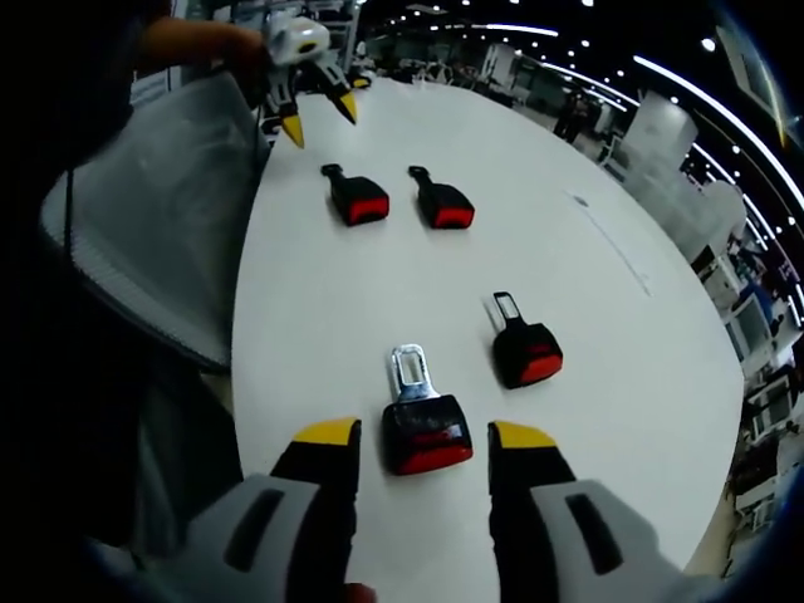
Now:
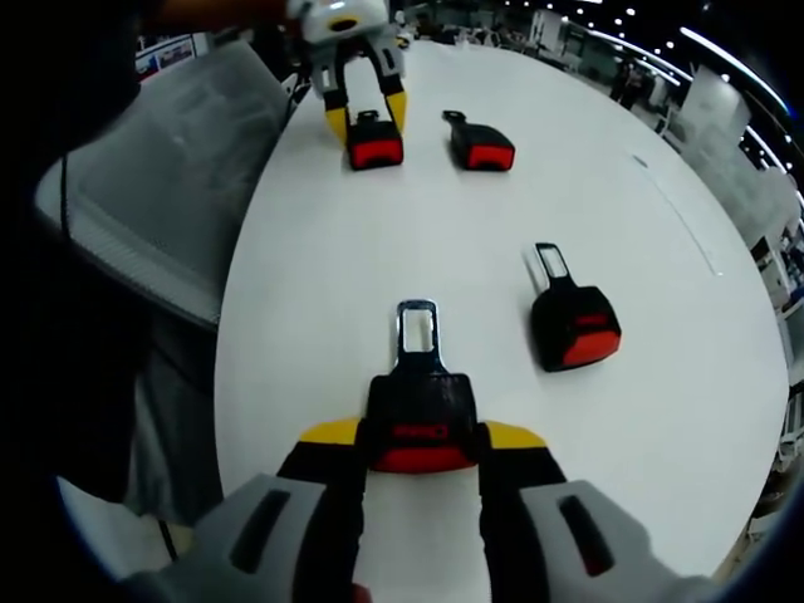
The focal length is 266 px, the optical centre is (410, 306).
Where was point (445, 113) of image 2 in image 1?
[410, 169]
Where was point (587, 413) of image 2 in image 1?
[543, 417]
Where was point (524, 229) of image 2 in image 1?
[482, 277]
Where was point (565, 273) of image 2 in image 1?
[517, 314]
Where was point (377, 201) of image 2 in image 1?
[361, 257]
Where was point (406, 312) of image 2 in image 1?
[399, 356]
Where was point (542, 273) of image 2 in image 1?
[499, 316]
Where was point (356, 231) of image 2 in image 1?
[347, 285]
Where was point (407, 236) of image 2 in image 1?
[391, 290]
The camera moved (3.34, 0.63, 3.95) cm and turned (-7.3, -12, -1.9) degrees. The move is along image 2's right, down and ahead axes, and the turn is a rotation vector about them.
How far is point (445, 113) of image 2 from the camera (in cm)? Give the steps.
In image 1: (410, 169)
Lens distortion: too large to triangulate
Depth by eye ≈ 27.8 cm
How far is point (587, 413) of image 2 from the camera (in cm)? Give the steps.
In image 1: (543, 417)
Lens distortion: too large to triangulate
Depth by eye ≈ 12.4 cm
